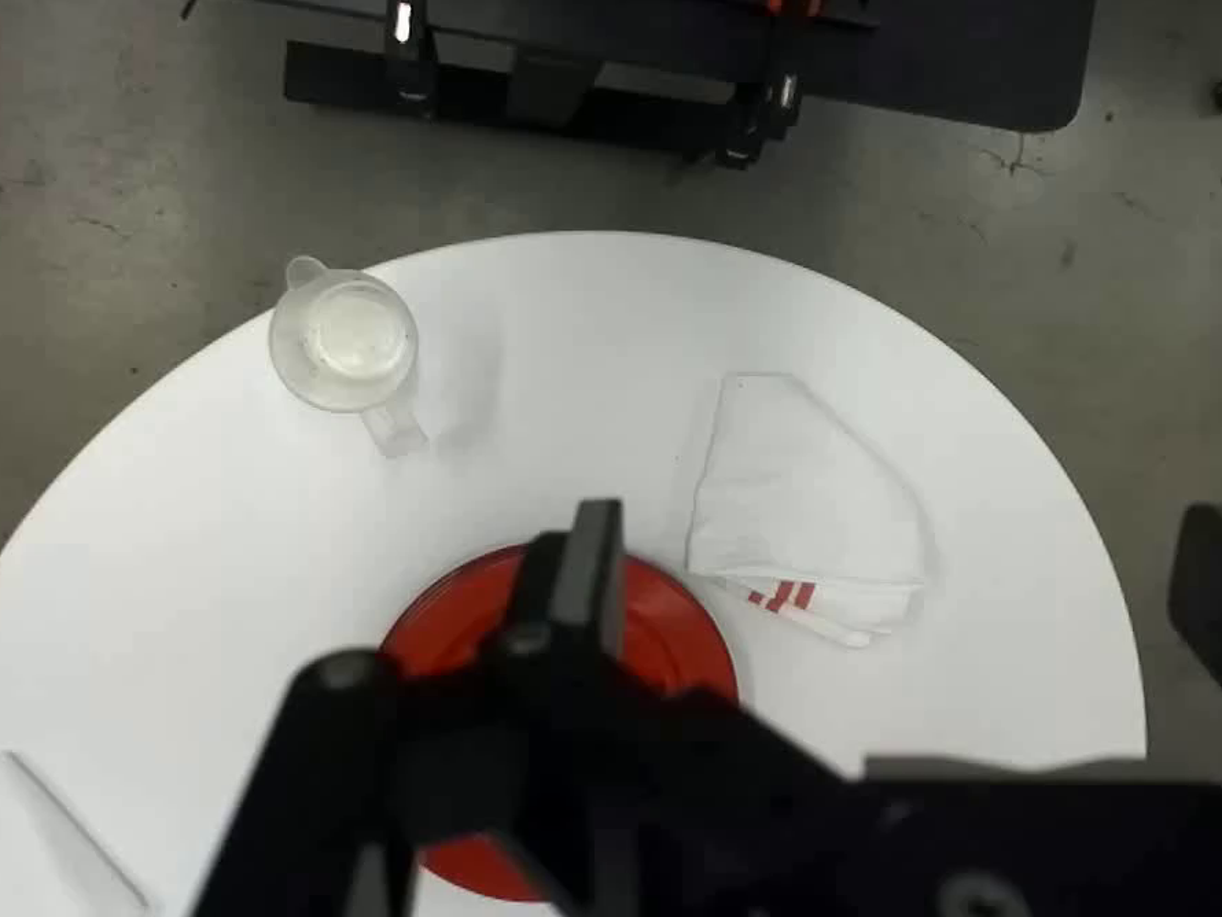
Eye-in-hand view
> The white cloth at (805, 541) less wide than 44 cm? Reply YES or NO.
YES
